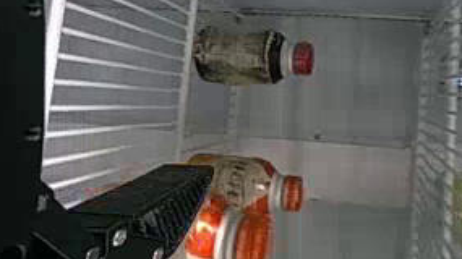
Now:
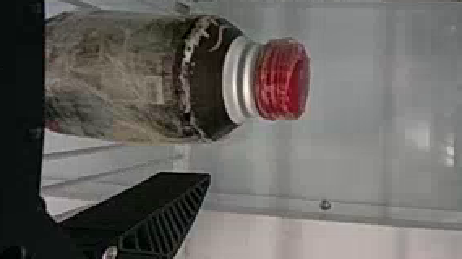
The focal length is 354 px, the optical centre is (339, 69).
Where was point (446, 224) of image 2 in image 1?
[386, 145]
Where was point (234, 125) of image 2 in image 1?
[282, 77]
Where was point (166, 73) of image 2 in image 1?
[259, 54]
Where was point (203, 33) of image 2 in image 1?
[272, 38]
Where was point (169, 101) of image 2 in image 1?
[260, 65]
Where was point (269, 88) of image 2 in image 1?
[299, 62]
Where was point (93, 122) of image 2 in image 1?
[222, 75]
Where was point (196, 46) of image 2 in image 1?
[271, 43]
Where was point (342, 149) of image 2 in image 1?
[329, 103]
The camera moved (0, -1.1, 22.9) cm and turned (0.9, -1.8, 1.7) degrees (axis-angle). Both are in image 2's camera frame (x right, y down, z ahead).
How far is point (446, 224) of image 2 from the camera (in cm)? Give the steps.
Same point in image 1: (386, 145)
Lens distortion: small
Corrected for the turn = (386, 145) rotated by (-0.9, 1.8, -1.7) degrees = (400, 150)
Shift in y = 150 - 224 = -74 px
Pixels from centre = 150 - 69 = 81 px
Depth = (focal length * move down - pixels from centre * move ahead) / shift = (354 * (-1.1) - 81 * 22.9) / (-74) = (-389.4 - 1854.9) / (-74) = -2244.3 / (-74) = 30.3 cm
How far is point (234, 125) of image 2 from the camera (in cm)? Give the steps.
Same point in image 1: (282, 77)
Lens distortion: small
Corrected for the turn = (282, 77) rotated by (-0.9, 1.8, -1.7) degrees = (294, 84)
Shift in x = 294 - 234 = 60 px
Pixels from centre = 294 - 339 = -45 px
Depth = (focal length * move right - pixels from centre * move ahead) / shift = (354 * 0 - (-45) * 22.9) / 60 = (0 - (-1030.5)) / 60 = 1030.5 / 60 = 17.2 cm
